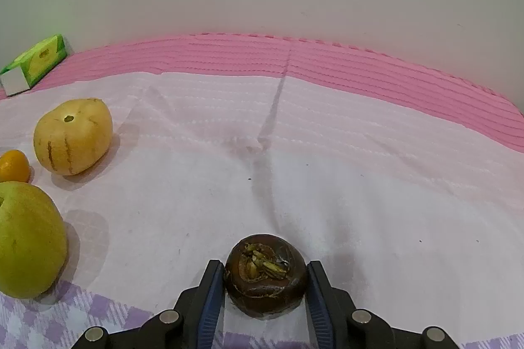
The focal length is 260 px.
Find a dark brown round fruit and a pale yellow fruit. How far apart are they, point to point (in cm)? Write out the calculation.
Dark brown round fruit: pixel (266, 273), depth ≈ 10.4 cm
Pale yellow fruit: pixel (71, 136), depth ≈ 13.2 cm
Offset across the image ≈ 14.8 cm
Depth offset = 13.2 − 10.4 = 2.8 cm
Straight-line distance = √(offset across the image² + depth offset²) = √(14.8² + 2.8²) = 15.1 cm
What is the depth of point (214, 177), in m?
0.165
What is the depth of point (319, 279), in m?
0.099
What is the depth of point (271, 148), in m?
0.180
